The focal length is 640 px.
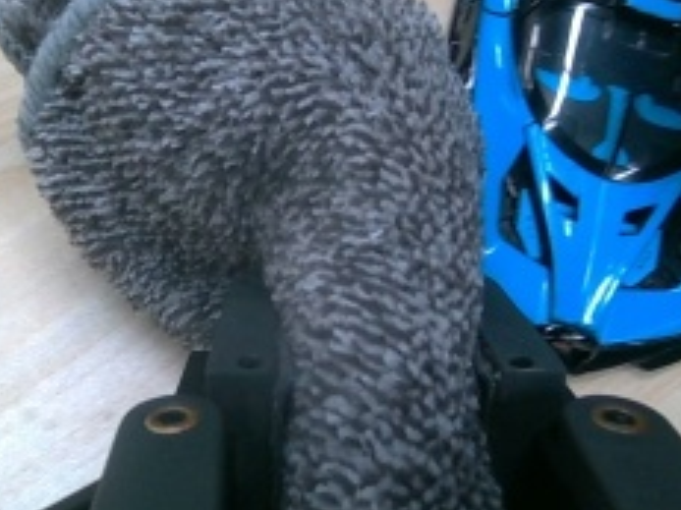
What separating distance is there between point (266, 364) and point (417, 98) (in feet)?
0.115

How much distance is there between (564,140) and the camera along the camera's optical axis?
0.409 feet

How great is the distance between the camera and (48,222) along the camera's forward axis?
123mm

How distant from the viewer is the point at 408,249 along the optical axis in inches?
2.77

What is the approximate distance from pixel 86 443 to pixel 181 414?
0.177ft

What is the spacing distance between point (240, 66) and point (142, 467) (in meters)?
0.045

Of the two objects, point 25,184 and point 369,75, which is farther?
point 25,184

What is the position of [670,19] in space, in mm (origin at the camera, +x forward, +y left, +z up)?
(130, -64, 46)

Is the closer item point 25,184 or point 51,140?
point 51,140

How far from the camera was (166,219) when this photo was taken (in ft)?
0.255

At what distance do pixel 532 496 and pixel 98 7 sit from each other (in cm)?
7.3

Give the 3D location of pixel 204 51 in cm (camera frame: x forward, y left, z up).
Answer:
(7.3, 1.6, 2.3)

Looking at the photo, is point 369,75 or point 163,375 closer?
point 369,75

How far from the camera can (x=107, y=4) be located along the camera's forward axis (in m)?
0.071

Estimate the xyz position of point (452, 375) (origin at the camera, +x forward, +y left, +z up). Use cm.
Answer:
(6.6, -1.1, -1.2)

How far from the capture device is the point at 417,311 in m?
0.067

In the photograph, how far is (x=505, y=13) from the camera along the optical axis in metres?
0.134

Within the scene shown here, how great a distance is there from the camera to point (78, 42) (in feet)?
0.234

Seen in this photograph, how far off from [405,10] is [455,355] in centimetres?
4.3

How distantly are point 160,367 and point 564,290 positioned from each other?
0.075 metres

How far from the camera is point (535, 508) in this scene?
71 millimetres
